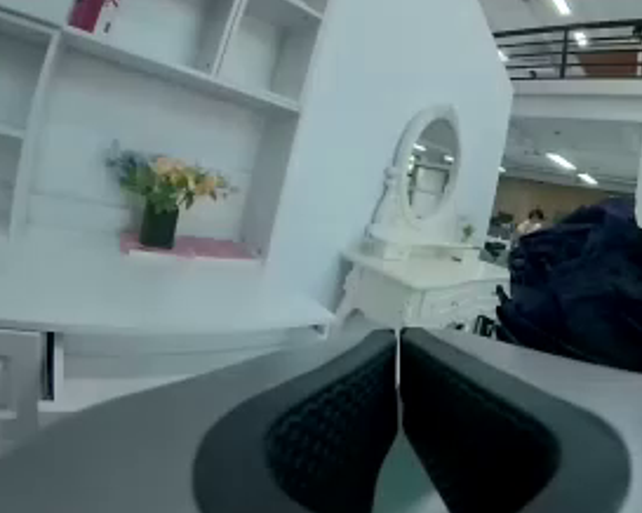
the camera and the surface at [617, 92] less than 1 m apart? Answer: Nope.
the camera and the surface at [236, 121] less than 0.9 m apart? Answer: Nope.
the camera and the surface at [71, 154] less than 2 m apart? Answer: Yep.
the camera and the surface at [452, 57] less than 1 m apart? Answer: Nope.
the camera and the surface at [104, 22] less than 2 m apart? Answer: Yep.
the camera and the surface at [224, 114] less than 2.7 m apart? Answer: Yep.
